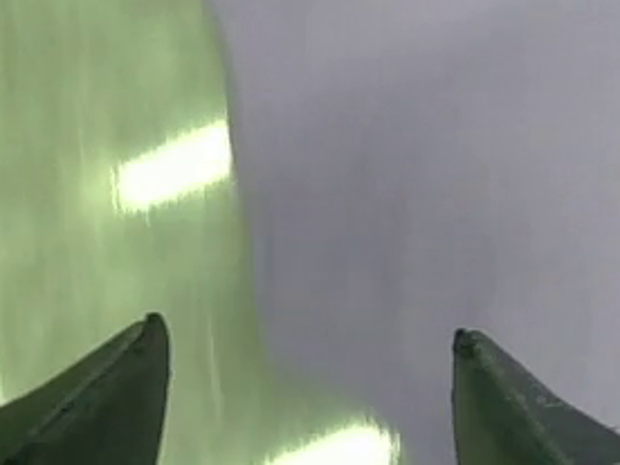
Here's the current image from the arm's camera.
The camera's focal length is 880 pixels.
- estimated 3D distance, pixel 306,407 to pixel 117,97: 0.127 metres
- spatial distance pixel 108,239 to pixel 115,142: 0.033 metres
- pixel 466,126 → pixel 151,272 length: 0.121 metres
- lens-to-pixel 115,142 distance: 0.304 metres
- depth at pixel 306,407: 0.314 metres
